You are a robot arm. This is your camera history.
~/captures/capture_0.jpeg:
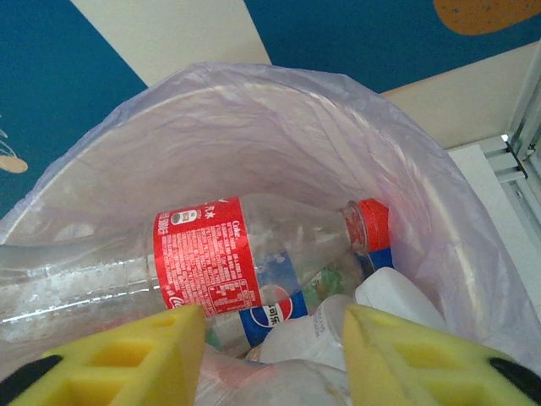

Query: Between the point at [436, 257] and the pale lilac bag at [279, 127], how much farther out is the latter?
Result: Roughly 7.2 cm.
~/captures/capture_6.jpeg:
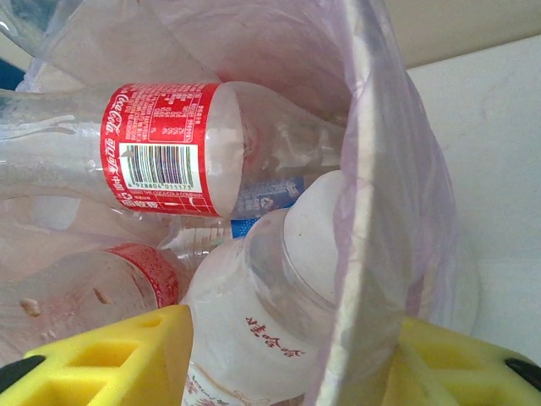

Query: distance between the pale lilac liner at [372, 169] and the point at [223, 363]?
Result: Looks like 11.0 cm.
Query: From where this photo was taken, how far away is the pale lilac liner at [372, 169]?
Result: It's roughly 6.3 cm from the lens.
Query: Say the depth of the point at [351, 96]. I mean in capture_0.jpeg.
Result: The camera is 15.5 cm from the point at [351, 96].
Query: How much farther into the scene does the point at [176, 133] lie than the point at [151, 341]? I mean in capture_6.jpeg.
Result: 5.8 cm farther.
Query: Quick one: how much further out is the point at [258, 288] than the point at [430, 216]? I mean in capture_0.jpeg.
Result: About 3.7 cm.
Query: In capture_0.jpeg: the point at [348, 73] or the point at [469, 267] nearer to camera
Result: The point at [469, 267] is nearer the lens.
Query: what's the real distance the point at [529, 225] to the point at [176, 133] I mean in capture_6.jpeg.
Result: The distance is about 31.8 cm.
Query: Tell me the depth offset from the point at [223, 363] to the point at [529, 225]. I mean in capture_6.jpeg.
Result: by 15.7 cm
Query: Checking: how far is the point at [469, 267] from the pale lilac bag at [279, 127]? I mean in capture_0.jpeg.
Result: It's about 12.9 cm.
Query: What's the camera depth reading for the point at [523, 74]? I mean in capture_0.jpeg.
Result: It's 35.3 cm away.
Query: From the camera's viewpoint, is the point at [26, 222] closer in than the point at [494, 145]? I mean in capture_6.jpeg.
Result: Yes
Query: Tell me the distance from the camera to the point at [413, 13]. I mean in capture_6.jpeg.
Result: That's 34.9 cm.
